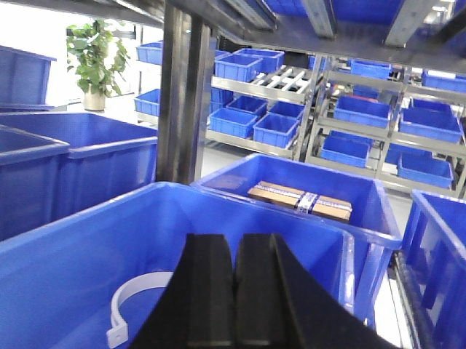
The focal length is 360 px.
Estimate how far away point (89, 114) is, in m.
1.16
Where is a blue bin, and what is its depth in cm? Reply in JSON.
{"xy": [109, 163], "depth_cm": 80.1}
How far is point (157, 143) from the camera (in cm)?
90.3
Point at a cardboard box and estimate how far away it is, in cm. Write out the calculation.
Location: (295, 199)
Opposite edges: (251, 189), (350, 213)
Size in the image = √((350 − 251)² + (213 − 189)²) = 102 px
Real size ≈ 25.0 cm
Distance = focal length × real size / size in the image = 360 × 25.0 / 102 = 88.2 cm
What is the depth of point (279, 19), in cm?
85.7
